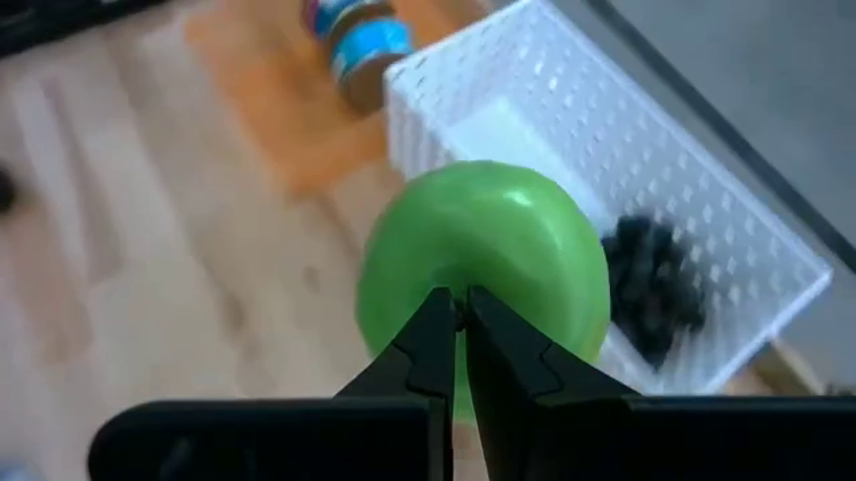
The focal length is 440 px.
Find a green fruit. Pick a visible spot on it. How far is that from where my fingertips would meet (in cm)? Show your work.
Where the fingertips would meet: pixel (468, 311), depth ~ 10.9 cm
Green fruit: pixel (483, 226), depth ~ 11.2 cm
Ahead = object depth - fingertip depth = 11.2 - 10.9 = 0.3 cm
Right of the fingertips ~ 0.4 cm
Down from the fingertips ~ -2.1 cm
Straight-line distance = sqrt(ahead**2 + right**2 + down**2) = sqrt(0.3**2 + 0.4**2 + (-2.1)**2) = 2.2 cm
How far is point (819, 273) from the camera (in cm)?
26.2
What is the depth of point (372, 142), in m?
0.423
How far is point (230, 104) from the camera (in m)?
0.433
